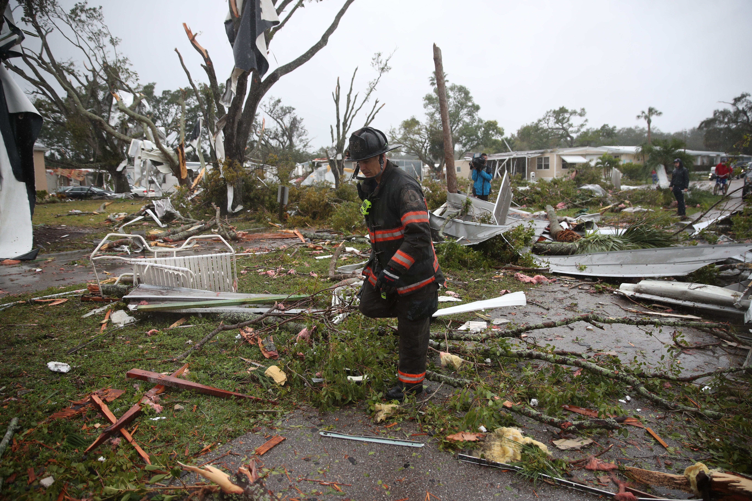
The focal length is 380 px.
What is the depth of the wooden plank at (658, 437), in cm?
228.9
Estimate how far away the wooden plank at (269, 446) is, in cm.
223.0
